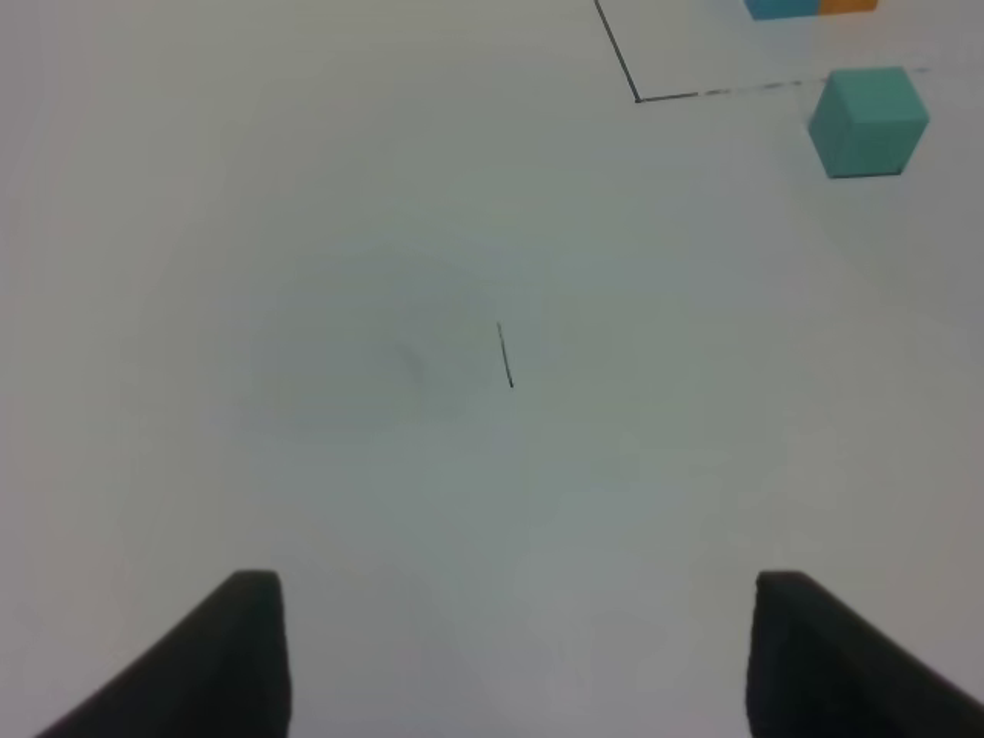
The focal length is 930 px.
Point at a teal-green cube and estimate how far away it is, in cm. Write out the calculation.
Position in the image: (869, 122)
Opposite edges: (810, 125), (927, 119)
Span in the image = sqrt((927 - 810)**2 + (125 - 119)**2) = 117 px
Actual span ~ 5.6 cm
Distance from the camera = focal length * actual span / span in the image = 930 * 5.6 / 117 = 44.5 cm
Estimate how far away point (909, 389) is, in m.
0.399
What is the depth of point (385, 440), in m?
0.380
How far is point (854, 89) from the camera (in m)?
0.449
